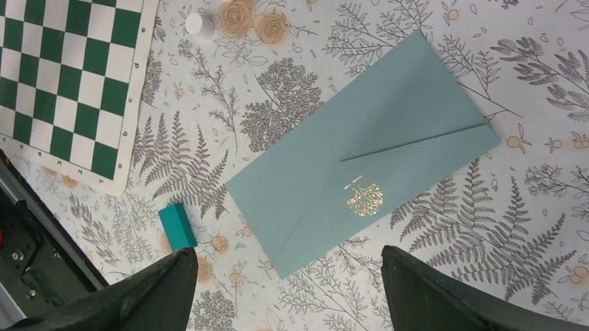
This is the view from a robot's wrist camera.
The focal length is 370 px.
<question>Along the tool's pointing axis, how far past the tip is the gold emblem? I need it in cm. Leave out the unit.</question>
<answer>13.2</answer>
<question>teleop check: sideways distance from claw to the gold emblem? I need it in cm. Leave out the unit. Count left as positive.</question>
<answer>-6.4</answer>
